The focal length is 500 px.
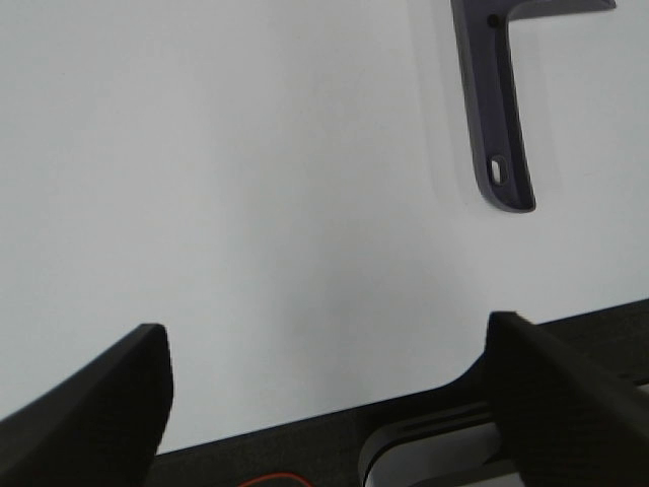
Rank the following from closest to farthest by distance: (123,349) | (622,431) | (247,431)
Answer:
(622,431) → (123,349) → (247,431)

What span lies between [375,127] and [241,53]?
0.11m

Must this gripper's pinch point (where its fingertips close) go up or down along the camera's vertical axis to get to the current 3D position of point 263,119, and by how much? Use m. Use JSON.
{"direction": "up", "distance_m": 0.101}

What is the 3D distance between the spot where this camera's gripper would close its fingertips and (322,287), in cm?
20.7

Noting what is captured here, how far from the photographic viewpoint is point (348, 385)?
1.055 ft

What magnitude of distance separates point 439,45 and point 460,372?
0.22 m

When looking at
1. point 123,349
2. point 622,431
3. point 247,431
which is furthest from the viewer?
point 247,431

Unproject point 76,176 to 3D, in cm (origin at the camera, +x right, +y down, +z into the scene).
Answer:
(-16.6, -3.1, 34.1)

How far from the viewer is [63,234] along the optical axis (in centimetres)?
33.6

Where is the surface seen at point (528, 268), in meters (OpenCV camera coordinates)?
(0.134, 0.031, 0.327)

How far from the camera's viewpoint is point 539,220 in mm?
330

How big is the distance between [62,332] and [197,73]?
0.19m

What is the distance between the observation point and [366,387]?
321 millimetres

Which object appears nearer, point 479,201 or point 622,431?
point 622,431

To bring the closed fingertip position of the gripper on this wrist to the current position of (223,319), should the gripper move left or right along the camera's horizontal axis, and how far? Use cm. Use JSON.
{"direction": "left", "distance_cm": 6.4}

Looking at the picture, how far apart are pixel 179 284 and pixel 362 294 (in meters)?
0.12

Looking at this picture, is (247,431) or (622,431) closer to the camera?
(622,431)

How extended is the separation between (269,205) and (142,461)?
240 mm

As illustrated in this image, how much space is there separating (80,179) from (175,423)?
173mm

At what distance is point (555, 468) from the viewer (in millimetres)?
90

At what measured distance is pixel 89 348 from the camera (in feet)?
1.07

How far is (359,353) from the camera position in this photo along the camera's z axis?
1.060 feet

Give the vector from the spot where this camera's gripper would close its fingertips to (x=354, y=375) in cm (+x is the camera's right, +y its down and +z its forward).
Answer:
(2.1, 6.7, 20.1)

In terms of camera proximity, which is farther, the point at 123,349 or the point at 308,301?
the point at 308,301

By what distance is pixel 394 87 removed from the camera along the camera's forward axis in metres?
0.34

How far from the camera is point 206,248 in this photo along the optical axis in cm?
33.3

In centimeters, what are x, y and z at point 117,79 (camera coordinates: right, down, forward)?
(-14.2, -9.8, 34.8)
